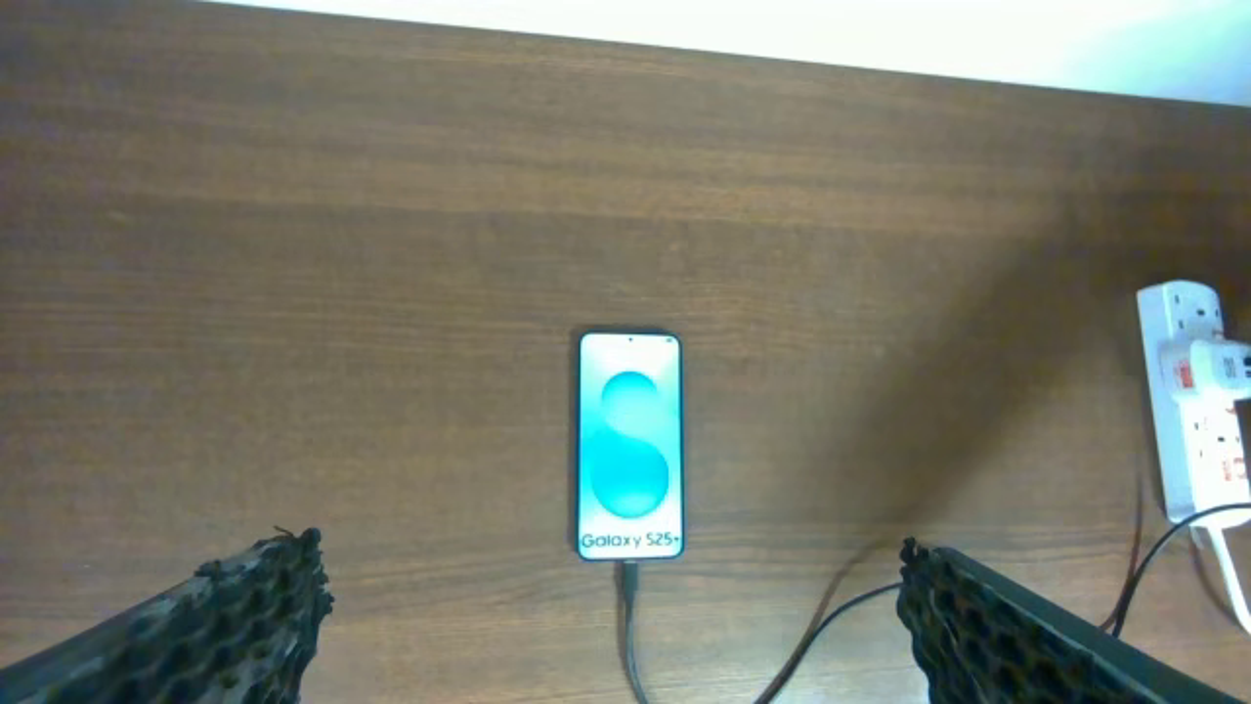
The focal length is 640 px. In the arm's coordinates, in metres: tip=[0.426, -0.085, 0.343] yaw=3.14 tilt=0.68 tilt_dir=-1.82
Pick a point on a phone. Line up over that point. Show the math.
Phone: at (632, 458)
Spot straight below the gripper: (525, 502)
Offset right in the picture: about 0.073 m
Offset up in the picture: about 0.030 m
Picture right, in the arm's axes = (cos(yaw), sin(yaw)) = (cos(3.14), sin(3.14)) = (-1.000, 0.002)
Picture up, in the arm's axes = (-sin(yaw), cos(yaw)) = (-0.002, -1.000)
Move = offset right * picture right + offset up * picture up = 0.073 * (-1.000, 0.002) + 0.030 * (-0.002, -1.000) = (-0.073, -0.030) m
New position = tip + move = (0.426, -0.085) + (-0.073, -0.030) = (0.353, -0.115) m
Length of the move = sqrt((-0.073)^2 + (-0.030)^2) = 0.079 m
Lined up before the move (within 0.02 m)? 0.079 >= 0.02, so no
